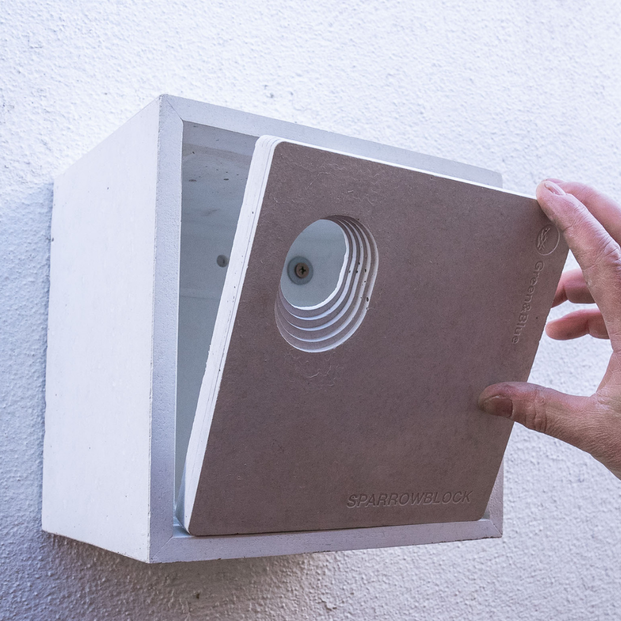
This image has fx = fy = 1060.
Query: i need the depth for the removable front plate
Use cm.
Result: 47.3 centimeters
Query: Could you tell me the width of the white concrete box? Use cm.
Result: 21.5 centimeters
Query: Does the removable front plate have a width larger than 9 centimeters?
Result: yes
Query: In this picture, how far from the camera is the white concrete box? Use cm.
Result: 45.3 centimeters
